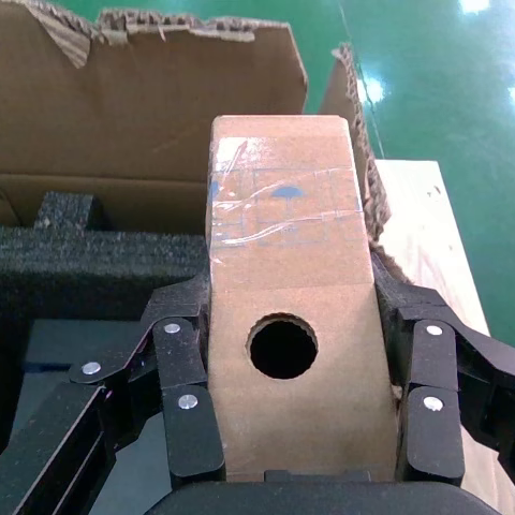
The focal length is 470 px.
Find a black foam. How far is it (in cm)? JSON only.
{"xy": [53, 270], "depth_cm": 35.4}
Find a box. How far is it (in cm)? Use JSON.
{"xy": [68, 104], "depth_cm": 32.1}
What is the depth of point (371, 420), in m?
0.125
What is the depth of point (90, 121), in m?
0.337
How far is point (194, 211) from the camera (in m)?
0.439
